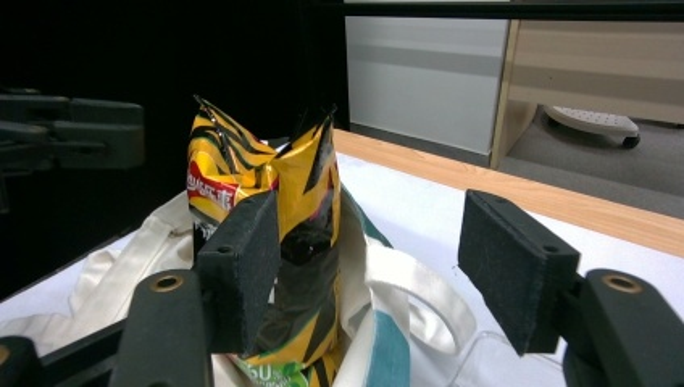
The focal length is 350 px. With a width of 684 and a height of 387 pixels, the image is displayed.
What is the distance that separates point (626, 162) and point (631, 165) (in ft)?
0.078

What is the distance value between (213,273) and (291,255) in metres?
0.123

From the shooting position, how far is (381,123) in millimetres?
1772

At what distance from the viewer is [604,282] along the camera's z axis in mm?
63

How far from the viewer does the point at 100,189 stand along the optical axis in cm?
124.4

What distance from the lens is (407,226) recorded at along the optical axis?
0.398m

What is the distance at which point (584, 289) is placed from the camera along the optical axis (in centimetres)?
6.4

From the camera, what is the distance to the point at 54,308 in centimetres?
35.1

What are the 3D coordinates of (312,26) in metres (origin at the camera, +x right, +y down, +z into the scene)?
(-0.117, -0.671, 1.404)

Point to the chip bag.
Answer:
(266,173)

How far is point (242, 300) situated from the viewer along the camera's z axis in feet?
0.232

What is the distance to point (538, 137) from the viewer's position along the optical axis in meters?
1.719

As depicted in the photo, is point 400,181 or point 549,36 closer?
point 400,181

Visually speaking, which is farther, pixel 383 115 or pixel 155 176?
pixel 383 115

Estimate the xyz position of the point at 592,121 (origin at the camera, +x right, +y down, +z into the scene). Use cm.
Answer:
(112.5, -32.1, 155.5)

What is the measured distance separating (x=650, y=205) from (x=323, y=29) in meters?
1.377

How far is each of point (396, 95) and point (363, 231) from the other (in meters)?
1.525

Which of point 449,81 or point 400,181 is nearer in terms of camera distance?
point 400,181
